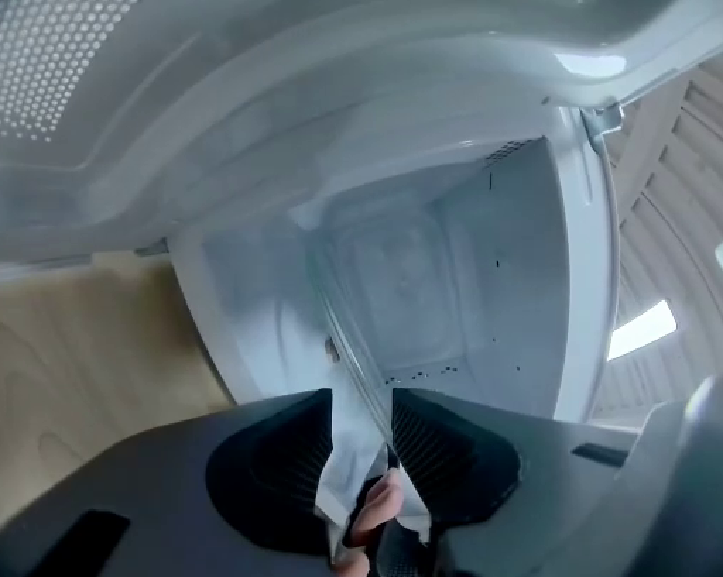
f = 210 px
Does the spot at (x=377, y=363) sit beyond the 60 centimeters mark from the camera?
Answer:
No.
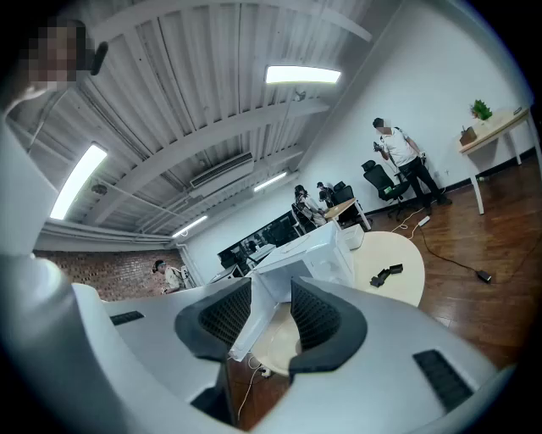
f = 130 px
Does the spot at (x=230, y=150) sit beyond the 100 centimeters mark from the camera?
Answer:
Yes.
